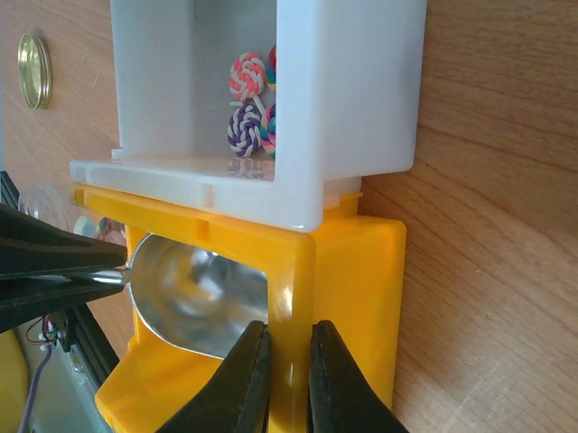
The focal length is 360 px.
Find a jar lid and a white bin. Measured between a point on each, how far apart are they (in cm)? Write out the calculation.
Jar lid: pixel (34, 69), depth ≈ 43.0 cm
White bin: pixel (349, 54), depth ≈ 9.7 cm
Gap across the image ≈ 35.7 cm
Depth gap = 43.0 - 9.7 = 33.3 cm
Distance = √(gap across the image² + depth gap²) = √(35.7² + 33.3²) = 48.8 cm
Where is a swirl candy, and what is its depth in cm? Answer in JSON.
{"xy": [244, 134], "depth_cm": 17.7}
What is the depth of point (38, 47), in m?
0.408
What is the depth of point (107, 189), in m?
0.140
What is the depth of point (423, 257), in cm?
13.8
